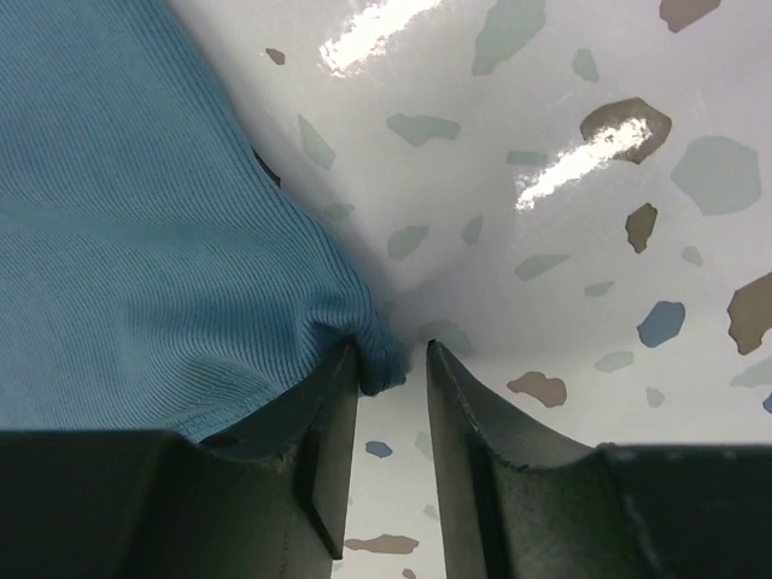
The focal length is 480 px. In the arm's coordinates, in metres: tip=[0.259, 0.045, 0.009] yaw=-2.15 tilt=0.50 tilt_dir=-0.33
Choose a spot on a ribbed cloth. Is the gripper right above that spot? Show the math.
Ribbed cloth: at (173, 294)
Spot straight below the gripper: (391, 353)
Offset right in the picture ~ -0.068 m
Offset up in the picture ~ 0.018 m
Picture right, in the arm's axes = (cos(yaw), sin(yaw)) = (cos(-2.15), sin(-2.15)) = (-0.547, -0.837)
Picture up, in the arm's axes = (-sin(yaw), cos(yaw)) = (0.837, -0.547)
Move = offset right * picture right + offset up * picture up = -0.068 * (-0.547, -0.837) + 0.018 * (0.837, -0.547) = (0.052, 0.047) m
Target = tip + move = (0.259, 0.045) + (0.052, 0.047) = (0.311, 0.092) m
Distance to move = sqrt(0.052**2 + 0.047**2) = 0.070 m
Lined up (within 0.02 m)? 0.070 >= 0.02, so no
